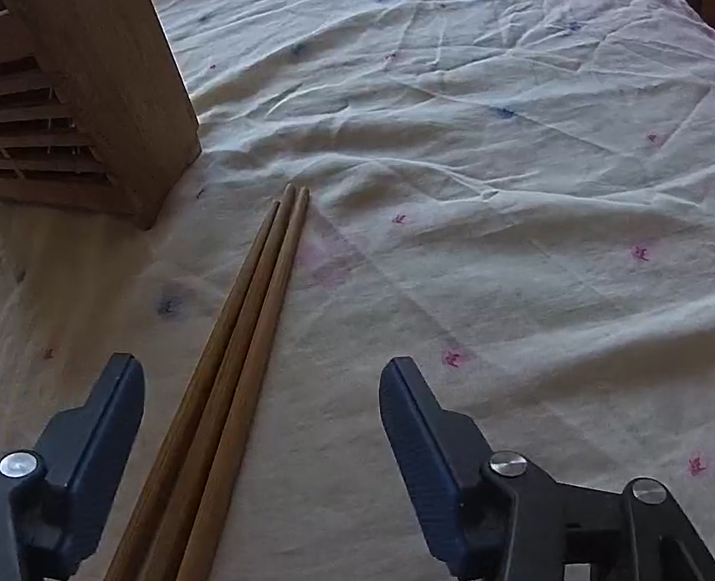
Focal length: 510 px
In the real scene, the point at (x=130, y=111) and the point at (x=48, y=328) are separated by 101 mm, point to point.
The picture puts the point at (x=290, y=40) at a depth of 296 mm.
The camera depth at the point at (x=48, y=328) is 190 mm.
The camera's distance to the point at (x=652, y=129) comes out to 201 mm.
